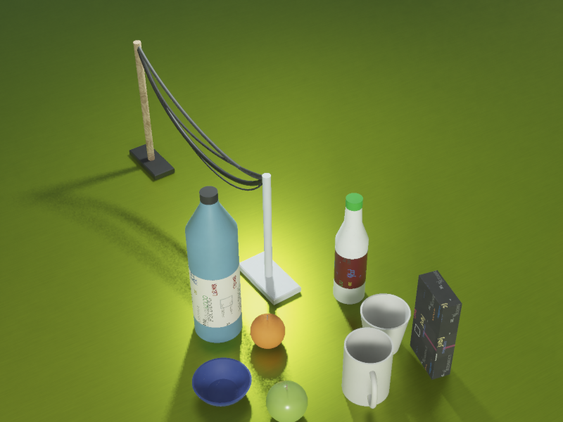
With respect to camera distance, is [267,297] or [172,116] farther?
[172,116]

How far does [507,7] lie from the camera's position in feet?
8.54

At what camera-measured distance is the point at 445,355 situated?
58.28 inches

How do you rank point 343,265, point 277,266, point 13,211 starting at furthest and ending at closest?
1. point 13,211
2. point 277,266
3. point 343,265

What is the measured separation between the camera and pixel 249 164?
78.72 inches

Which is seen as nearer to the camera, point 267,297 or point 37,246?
point 267,297

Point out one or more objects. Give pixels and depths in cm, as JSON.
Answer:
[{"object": "bowl", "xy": [222, 381], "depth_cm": 150.6}, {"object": "bottle", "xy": [351, 254], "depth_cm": 157.3}]

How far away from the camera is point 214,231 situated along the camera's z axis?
4.691ft

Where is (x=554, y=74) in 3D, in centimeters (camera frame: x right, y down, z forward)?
(71.6, -35.7, 230.0)

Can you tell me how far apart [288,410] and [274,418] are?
0.04 meters

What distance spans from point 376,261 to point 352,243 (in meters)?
0.20

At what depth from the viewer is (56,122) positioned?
2.14 metres

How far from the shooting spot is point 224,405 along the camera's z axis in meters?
1.44

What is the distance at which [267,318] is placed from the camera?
154.2cm

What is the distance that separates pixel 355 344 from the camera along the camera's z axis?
4.852 ft

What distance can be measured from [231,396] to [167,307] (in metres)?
0.25

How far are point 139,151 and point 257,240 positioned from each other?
407 mm

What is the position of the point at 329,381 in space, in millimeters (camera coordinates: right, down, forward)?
(83, 293, 1510)
